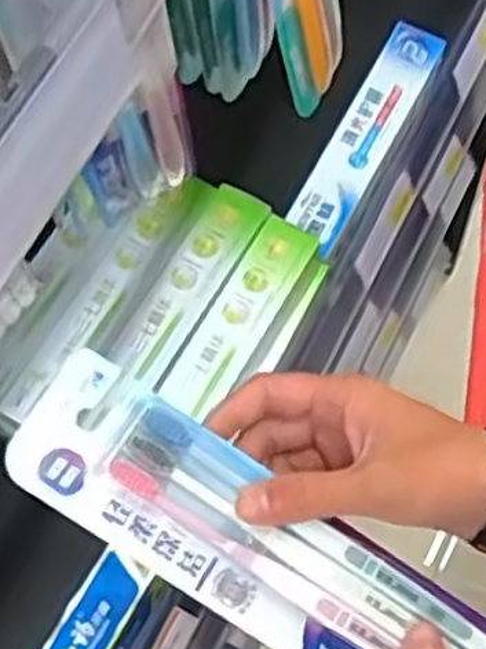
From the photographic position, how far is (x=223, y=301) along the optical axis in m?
0.677

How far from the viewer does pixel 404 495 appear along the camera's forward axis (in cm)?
37.8

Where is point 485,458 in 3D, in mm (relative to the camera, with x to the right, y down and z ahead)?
(101, 55, 381)

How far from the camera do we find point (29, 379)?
0.665m

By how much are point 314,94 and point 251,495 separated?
283 mm

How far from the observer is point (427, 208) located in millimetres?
1041

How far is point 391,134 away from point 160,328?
0.858ft

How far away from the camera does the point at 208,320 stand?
67.0 centimetres

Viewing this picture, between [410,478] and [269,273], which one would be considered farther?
[269,273]

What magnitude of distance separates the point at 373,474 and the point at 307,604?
6.6 centimetres

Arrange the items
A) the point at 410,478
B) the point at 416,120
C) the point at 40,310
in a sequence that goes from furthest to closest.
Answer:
the point at 416,120 → the point at 40,310 → the point at 410,478

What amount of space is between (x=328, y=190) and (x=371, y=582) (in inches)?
16.55

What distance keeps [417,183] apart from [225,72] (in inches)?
12.92

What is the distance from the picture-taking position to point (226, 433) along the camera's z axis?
0.423 metres

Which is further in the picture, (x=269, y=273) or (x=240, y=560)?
(x=269, y=273)

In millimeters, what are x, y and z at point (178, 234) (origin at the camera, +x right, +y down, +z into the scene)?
(-46, -64, 701)

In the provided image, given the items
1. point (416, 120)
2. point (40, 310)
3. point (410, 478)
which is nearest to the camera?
point (410, 478)

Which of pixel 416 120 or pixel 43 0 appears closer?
pixel 43 0

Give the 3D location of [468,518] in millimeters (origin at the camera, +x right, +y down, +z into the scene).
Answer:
(93, 80, 378)

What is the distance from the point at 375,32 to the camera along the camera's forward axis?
3.355 ft

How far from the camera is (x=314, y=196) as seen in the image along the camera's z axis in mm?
762

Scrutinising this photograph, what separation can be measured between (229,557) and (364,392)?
92 mm

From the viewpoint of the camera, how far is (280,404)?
16.71 inches
